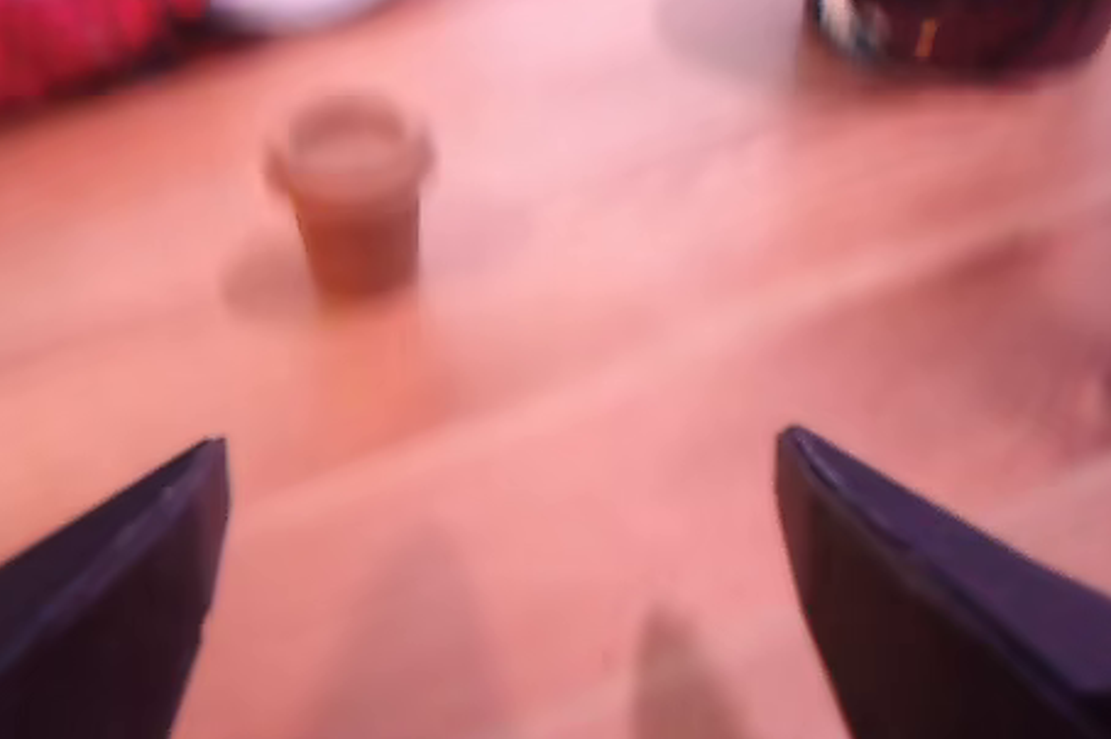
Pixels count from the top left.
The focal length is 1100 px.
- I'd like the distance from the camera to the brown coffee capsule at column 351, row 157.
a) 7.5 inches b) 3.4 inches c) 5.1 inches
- a
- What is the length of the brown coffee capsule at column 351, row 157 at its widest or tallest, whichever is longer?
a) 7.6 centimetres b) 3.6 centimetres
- b
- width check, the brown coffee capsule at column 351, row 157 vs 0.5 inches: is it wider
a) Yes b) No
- a
